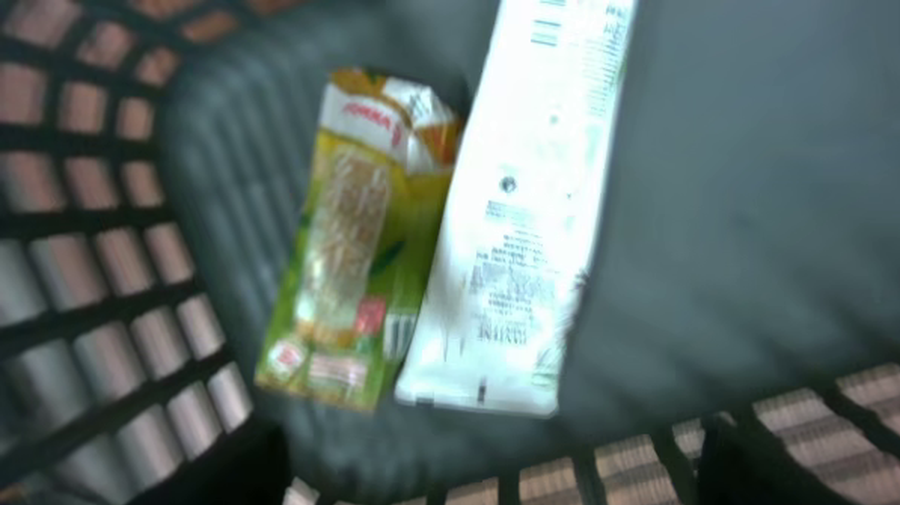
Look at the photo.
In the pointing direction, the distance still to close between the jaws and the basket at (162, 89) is 15.4 centimeters.
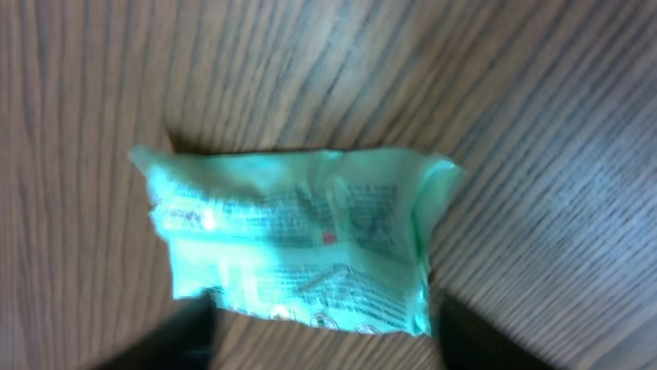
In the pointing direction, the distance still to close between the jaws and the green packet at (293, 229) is 4.7 centimeters.
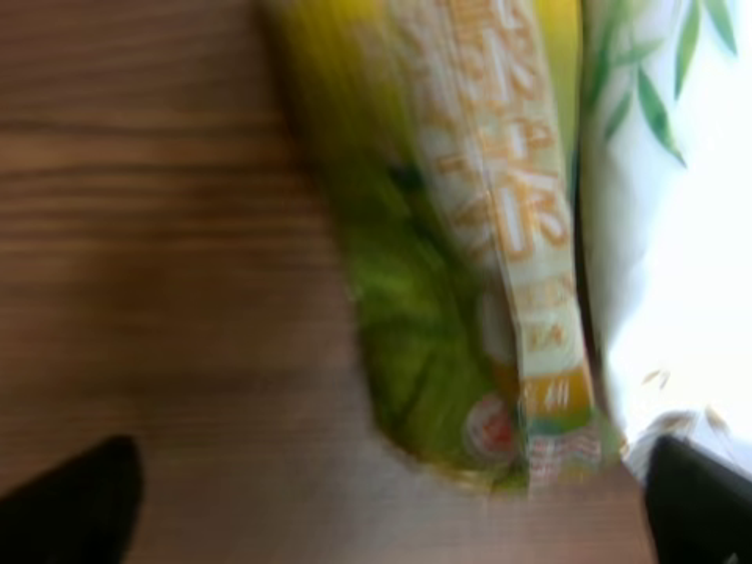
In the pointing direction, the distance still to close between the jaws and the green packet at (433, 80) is 1.1 centimeters.
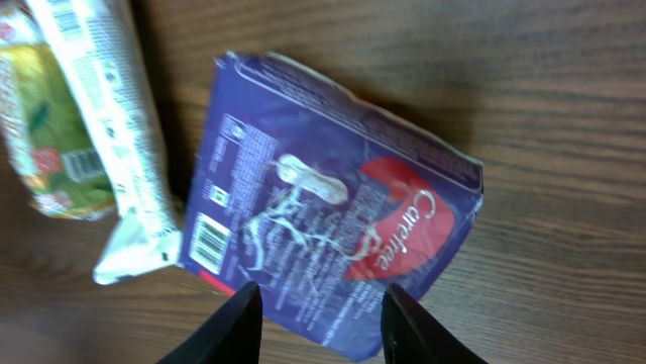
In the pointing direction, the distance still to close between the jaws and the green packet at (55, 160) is 11.7 centimeters.
